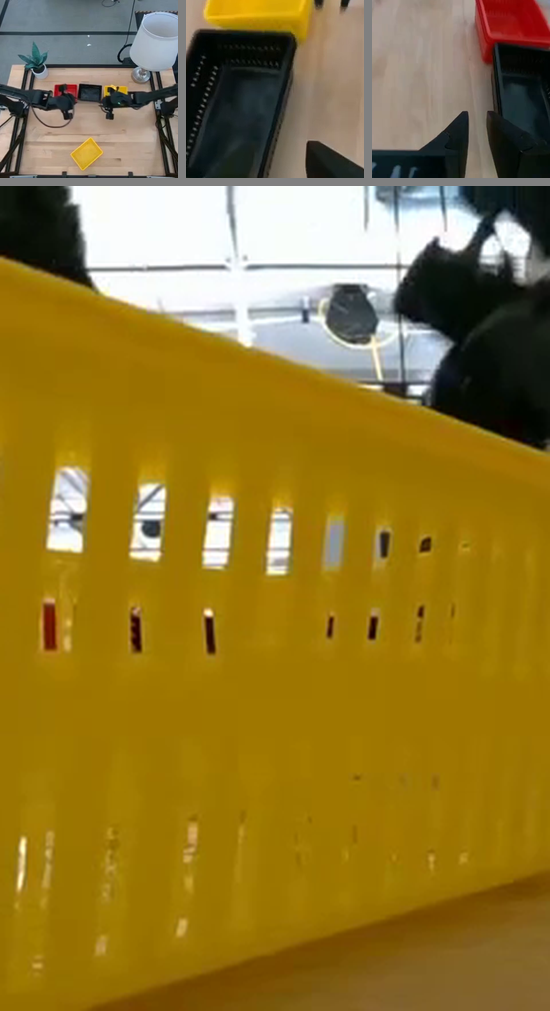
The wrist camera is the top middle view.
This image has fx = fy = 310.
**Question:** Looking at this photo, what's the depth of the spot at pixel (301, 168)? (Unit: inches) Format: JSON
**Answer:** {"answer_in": 12.0}

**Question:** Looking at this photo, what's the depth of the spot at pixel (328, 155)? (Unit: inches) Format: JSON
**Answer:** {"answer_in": 3.6}

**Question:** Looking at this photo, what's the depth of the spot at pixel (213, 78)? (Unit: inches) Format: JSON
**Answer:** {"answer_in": 14.4}

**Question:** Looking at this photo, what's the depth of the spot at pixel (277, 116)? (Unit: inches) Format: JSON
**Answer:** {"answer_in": 11.4}

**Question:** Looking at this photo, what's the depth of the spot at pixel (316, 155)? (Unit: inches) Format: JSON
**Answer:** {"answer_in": 3.6}

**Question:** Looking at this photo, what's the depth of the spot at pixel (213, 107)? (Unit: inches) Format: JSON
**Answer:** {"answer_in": 14.1}

